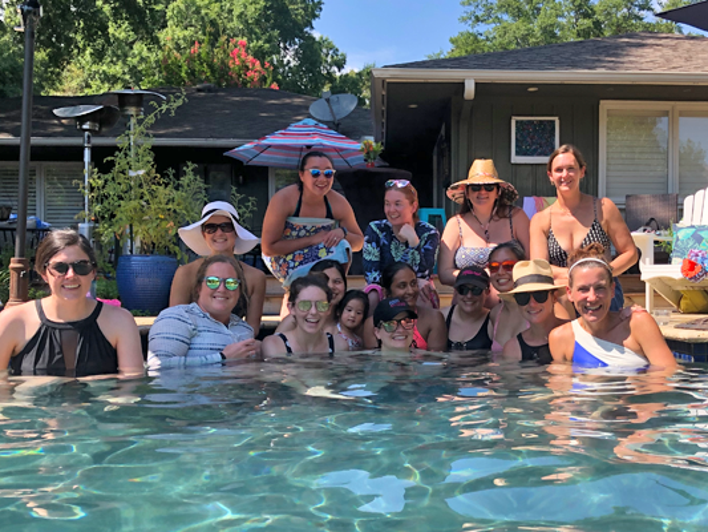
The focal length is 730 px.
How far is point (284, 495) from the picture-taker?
2.39 metres

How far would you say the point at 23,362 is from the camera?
12.7 ft

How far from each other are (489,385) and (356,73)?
32999mm

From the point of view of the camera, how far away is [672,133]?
9.59m

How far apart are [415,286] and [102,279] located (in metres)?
4.05

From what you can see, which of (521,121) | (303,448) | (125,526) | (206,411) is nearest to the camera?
(125,526)

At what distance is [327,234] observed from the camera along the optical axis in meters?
5.17

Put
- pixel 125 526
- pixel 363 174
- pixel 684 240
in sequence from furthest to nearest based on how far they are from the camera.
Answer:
pixel 363 174, pixel 684 240, pixel 125 526

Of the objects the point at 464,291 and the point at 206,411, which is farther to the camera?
the point at 464,291

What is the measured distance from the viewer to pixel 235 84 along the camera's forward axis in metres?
22.7

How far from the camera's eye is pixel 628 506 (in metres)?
2.30

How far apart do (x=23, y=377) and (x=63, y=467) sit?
1437 mm

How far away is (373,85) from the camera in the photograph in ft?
28.8

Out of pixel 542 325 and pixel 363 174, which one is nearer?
pixel 542 325

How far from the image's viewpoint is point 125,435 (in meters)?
3.05

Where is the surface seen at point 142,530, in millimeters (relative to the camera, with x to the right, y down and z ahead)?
(-617, 770, 2128)

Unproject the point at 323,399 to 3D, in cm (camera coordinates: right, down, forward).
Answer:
(-16, 69, 375)

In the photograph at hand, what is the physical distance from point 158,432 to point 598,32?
36.8 m

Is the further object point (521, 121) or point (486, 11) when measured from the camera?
point (486, 11)

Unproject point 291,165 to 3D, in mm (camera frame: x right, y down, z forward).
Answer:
(-838, -1345, 9790)

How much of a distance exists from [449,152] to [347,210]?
488 cm

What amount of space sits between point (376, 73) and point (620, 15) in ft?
103

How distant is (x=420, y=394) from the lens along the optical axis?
12.7 feet
